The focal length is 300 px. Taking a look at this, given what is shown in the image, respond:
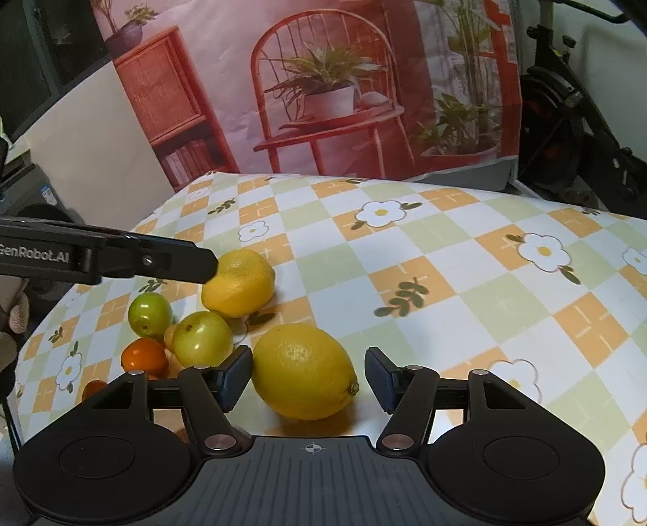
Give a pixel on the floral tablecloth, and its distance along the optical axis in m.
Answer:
(445, 263), 0.240 m

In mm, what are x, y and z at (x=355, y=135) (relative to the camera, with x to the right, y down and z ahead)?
(133, -433, 805)

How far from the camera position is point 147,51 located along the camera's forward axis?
52.7 centimetres

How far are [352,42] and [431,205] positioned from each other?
2.111 feet

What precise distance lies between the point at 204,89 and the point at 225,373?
0.805 metres

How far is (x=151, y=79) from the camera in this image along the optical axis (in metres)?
0.582

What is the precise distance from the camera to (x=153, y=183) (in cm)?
105.6

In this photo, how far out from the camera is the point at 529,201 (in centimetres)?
27.1

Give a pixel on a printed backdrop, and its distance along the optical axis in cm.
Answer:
(324, 81), 68.9 cm

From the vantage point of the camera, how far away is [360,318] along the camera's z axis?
22.5 centimetres

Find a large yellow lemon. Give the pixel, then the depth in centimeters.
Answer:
[303, 372], 12.7 centimeters

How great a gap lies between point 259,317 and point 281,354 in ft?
0.414

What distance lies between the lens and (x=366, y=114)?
767mm

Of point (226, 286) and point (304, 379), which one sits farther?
point (226, 286)

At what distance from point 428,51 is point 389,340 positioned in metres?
0.894

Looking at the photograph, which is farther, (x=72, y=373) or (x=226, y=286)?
(x=72, y=373)

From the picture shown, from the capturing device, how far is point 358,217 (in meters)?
0.325

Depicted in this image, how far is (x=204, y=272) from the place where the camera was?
15.1 centimetres

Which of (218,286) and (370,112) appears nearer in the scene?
(218,286)

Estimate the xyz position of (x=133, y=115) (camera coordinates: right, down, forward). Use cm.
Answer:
(-66.6, -63.1, 86.4)
